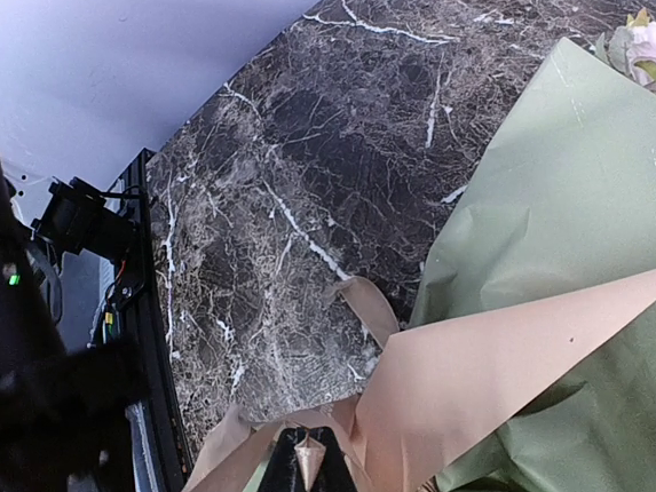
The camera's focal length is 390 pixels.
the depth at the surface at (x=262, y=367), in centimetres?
Depth: 30.4 cm.
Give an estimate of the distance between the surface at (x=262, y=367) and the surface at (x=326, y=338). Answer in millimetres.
~63 mm
